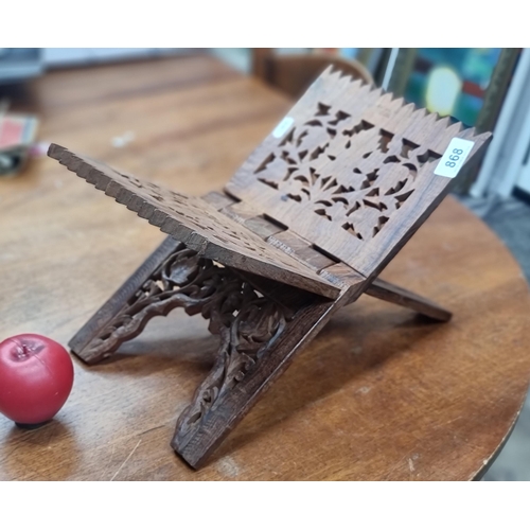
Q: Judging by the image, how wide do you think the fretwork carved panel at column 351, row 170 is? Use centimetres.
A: Roughly 18.0cm
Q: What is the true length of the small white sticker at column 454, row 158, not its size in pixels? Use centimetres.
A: Roughly 3.7cm
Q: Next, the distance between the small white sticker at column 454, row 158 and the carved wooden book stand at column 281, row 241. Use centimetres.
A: Roughly 16.2cm
